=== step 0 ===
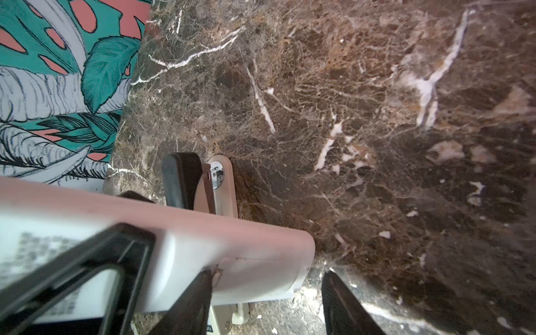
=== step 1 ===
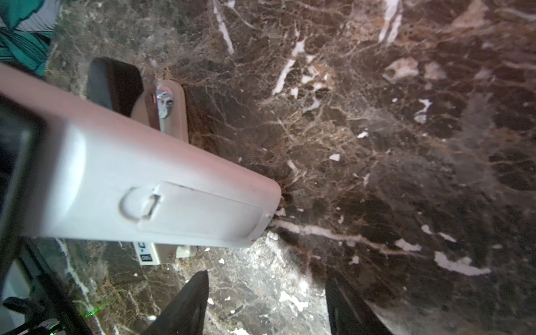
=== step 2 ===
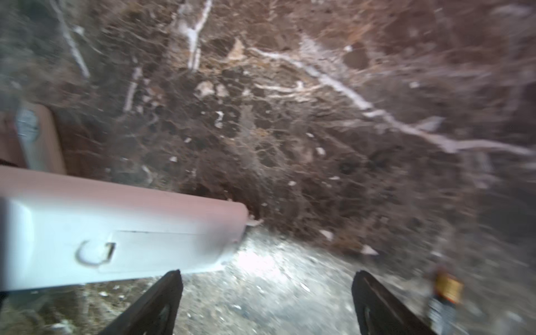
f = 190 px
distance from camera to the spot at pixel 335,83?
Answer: roughly 12.7 cm
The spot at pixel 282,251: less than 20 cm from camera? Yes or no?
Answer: yes
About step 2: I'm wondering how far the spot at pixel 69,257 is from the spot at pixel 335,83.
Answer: roughly 16.4 cm
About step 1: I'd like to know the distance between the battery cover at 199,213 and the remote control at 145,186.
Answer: roughly 2.6 cm
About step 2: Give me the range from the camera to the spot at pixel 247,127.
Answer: roughly 14.2 cm
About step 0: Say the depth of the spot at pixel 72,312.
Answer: roughly 7.1 cm
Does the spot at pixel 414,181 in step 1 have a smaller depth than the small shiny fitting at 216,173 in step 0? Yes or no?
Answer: yes
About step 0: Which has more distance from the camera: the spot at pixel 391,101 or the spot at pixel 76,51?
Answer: the spot at pixel 76,51
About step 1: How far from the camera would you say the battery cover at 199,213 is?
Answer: roughly 8.8 cm
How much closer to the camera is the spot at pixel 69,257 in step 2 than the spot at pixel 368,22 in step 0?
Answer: 6.9 cm
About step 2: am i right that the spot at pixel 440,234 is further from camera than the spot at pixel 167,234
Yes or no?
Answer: yes
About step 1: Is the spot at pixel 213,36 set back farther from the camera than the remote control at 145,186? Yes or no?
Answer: yes
